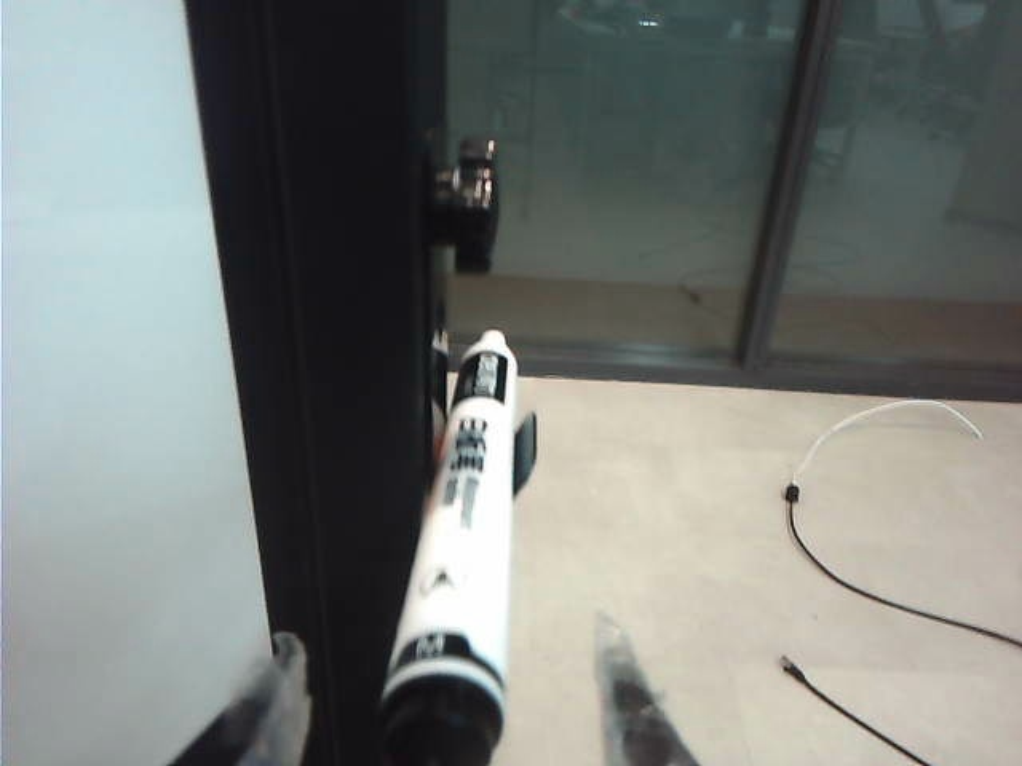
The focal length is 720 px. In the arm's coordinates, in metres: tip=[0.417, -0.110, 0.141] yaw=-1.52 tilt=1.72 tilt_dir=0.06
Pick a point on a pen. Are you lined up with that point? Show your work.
Pen: pixel (460, 559)
Going straight down, the gripper lands at: (452, 663)
Offset right in the image ≈ 0.000 m
Offset up in the image ≈ 0.013 m
Image right, in the arm's axes = (cos(yaw), sin(yaw)) = (cos(-1.52), sin(-1.52)) = (0.051, -0.999)
Image up, in the arm's axes = (-sin(yaw), cos(yaw)) = (0.999, 0.051)
Move = offset right × image right + offset up × image up = 0.000 × (0.051, -0.999) + 0.013 × (0.999, 0.051) = (0.013, 0.001) m
Goal = tip + move = (0.417, -0.110) + (0.013, 0.001) = (0.430, -0.109) m
Distance to move = √(0.013² + 0.001²) = 0.013 m
Lined up (within 0.02 m)? 0.013 < 0.02, so yes
